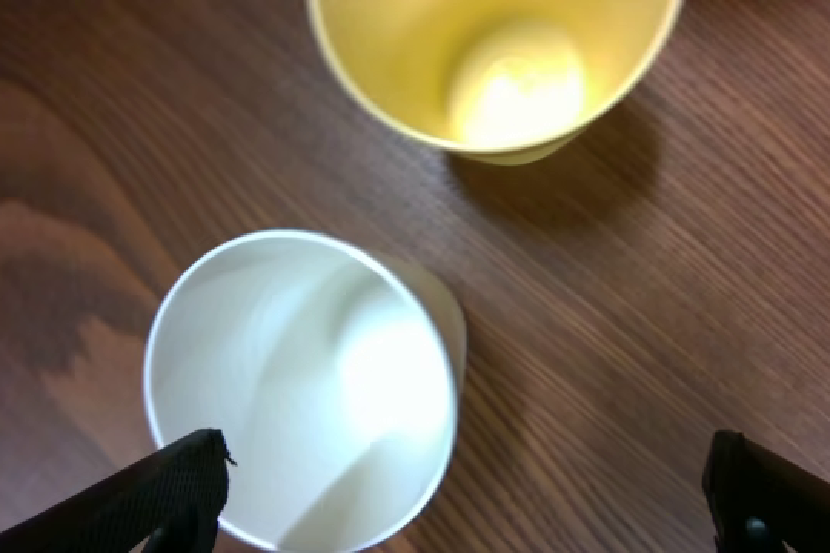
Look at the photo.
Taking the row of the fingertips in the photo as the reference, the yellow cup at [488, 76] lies above it.
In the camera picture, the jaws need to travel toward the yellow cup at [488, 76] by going up.
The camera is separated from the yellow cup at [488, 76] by 19 centimeters.
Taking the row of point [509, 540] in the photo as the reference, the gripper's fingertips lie above it.
